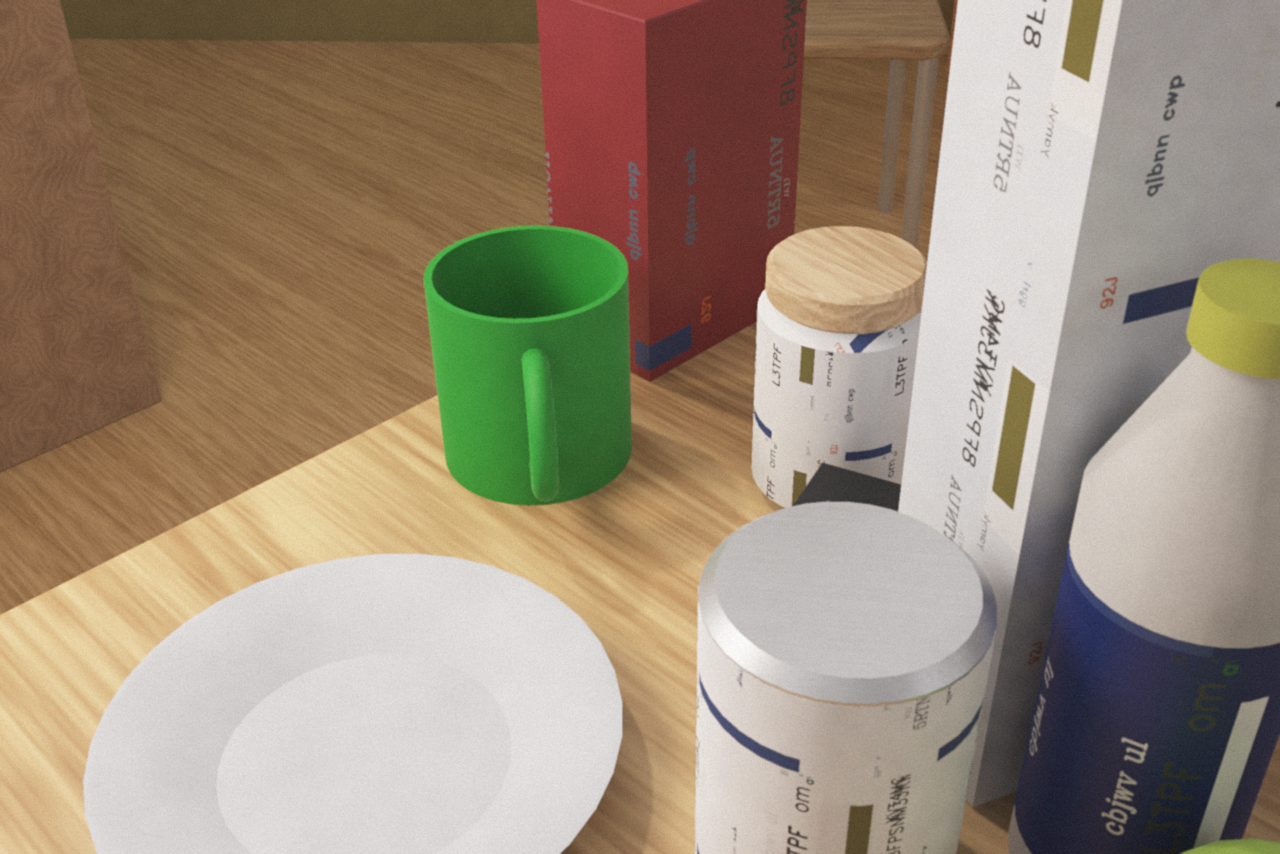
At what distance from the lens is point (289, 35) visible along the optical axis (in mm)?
3417

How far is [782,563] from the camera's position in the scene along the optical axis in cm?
34.7

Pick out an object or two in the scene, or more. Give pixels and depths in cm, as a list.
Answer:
- plate [361,719]: 44.8 cm
- mug [532,360]: 49.6 cm

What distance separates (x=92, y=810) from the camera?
40.0cm

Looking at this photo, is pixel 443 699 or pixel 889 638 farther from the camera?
pixel 443 699

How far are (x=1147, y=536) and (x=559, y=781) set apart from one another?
192 mm

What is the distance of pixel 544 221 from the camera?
2569 mm

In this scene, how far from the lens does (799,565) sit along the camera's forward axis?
1.136ft

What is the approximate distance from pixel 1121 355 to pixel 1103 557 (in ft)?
0.166

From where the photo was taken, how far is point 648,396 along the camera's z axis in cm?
61.1

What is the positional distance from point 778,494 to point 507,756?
0.520 ft

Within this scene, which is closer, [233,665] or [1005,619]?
[1005,619]

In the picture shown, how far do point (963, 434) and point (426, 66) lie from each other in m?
3.071

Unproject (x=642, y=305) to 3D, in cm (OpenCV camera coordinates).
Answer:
(0.1, -5.3, 60.0)

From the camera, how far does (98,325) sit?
1952 millimetres

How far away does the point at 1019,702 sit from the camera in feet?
1.308

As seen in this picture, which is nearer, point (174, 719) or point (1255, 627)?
point (1255, 627)

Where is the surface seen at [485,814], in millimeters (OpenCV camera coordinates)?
(-47, 117, 415)
